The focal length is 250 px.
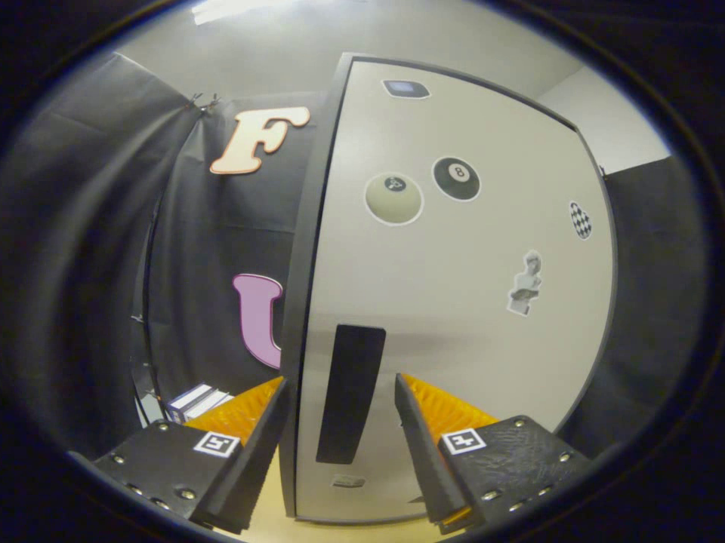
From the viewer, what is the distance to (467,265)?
0.550ft

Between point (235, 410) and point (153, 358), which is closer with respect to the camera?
point (235, 410)

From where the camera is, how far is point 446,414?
0.09 m

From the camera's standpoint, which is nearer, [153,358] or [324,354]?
[324,354]

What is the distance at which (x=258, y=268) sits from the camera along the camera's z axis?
0.62 meters

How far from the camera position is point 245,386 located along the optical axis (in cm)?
59.4

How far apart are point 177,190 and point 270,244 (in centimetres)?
46.8

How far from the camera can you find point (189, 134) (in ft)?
2.19

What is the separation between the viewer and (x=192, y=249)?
63.4 centimetres

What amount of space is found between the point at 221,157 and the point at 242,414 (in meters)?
0.87

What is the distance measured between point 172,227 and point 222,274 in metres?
0.29

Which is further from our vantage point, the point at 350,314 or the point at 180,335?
the point at 180,335

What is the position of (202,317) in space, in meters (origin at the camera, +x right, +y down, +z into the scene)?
(-0.481, 0.157, 0.620)

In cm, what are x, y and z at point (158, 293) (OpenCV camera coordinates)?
(-67.3, 7.7, 61.5)

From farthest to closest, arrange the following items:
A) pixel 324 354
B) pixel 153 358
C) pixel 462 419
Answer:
pixel 153 358 > pixel 324 354 > pixel 462 419

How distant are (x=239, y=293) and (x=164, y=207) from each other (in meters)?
0.49

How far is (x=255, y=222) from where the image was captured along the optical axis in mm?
631

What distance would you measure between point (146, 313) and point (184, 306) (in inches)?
7.56

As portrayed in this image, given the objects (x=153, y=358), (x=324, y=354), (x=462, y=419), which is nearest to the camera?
(x=462, y=419)

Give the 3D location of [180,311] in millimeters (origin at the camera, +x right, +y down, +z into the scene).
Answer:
(-576, 142, 621)

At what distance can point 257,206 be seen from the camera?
634 millimetres

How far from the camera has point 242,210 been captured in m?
0.64

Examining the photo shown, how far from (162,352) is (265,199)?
0.69 metres
